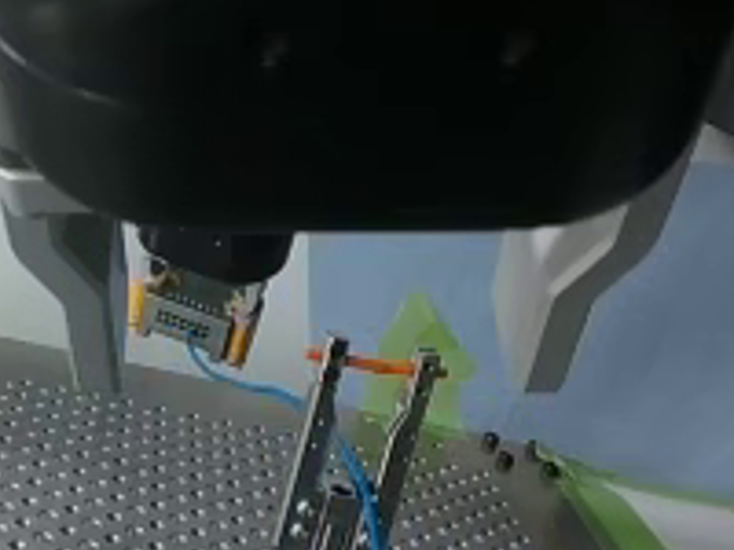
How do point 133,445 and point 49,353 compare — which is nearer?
point 133,445

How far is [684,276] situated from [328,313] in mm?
336

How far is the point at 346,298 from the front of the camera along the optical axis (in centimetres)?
103.9

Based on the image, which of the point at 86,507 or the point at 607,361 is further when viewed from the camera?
the point at 607,361

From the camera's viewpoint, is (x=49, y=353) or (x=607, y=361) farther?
(x=607, y=361)

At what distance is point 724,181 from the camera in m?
1.206

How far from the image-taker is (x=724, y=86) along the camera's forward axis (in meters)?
1.358

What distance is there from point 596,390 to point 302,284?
312 millimetres

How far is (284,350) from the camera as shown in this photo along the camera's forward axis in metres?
1.136

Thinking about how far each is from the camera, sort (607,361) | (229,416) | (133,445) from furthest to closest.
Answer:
(607,361) > (229,416) > (133,445)

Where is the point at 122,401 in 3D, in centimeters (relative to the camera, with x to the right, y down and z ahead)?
(-14.1, 7.4, 63.5)

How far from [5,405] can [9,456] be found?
0.061 metres

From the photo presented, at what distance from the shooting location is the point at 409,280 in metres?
1.062

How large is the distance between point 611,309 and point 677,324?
0.188 ft

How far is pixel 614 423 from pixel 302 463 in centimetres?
69.0

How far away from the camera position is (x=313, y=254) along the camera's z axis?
1.082 metres

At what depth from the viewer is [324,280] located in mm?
1057

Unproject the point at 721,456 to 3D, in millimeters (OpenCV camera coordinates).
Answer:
(279, 146, 926)

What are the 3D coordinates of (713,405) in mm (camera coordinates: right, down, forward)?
(286, 109, 968)

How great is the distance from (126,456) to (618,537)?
0.282 m

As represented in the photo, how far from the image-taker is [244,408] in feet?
2.228

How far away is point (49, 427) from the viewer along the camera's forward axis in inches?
22.64

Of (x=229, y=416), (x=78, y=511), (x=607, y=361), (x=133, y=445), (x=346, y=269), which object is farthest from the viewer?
(x=346, y=269)
